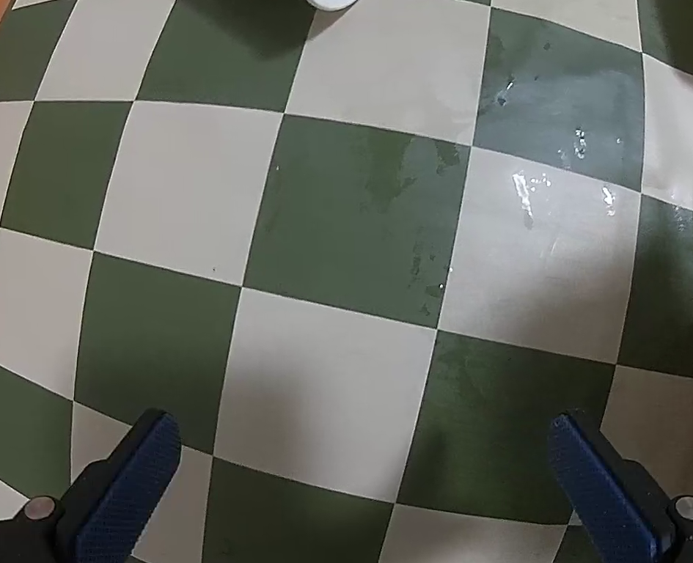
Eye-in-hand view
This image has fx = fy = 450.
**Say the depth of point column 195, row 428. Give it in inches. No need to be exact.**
7

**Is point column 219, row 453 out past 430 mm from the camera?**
no

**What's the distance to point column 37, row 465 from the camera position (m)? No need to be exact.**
0.19

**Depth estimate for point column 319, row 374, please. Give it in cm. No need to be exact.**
17

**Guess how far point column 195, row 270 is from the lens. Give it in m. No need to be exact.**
0.18

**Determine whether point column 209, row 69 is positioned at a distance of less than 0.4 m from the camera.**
yes

